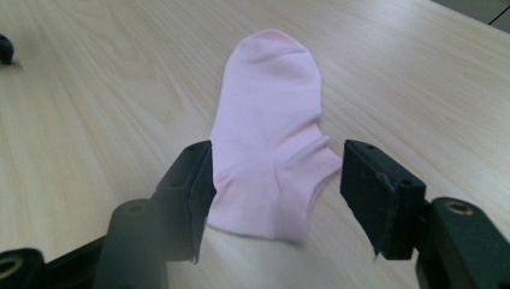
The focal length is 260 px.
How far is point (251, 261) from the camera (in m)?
0.139
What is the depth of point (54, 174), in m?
0.167
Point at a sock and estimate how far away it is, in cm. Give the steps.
Pixel: (274, 161)
Opposite edges: (212, 133), (327, 137)
Size in the image = sqrt((327 - 212)**2 + (137 - 133)**2) = 115 px
Actual size ~ 8.4 cm
Distance from the camera = focal length * actual size / size in the image = 260 * 8.4 / 115 = 19.0 cm
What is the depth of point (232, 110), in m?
0.203
